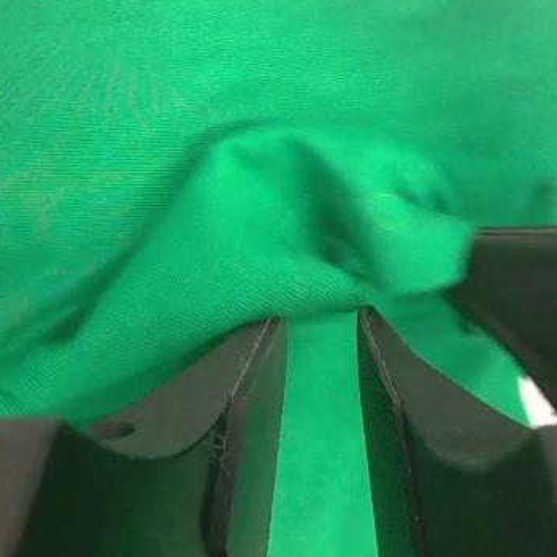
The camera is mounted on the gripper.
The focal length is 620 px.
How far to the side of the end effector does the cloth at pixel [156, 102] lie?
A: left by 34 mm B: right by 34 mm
A
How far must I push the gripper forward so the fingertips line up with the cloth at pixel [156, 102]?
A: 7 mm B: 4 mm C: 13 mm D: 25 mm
D
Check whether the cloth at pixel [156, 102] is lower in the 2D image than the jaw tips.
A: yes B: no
B
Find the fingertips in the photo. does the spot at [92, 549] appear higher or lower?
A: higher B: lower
B
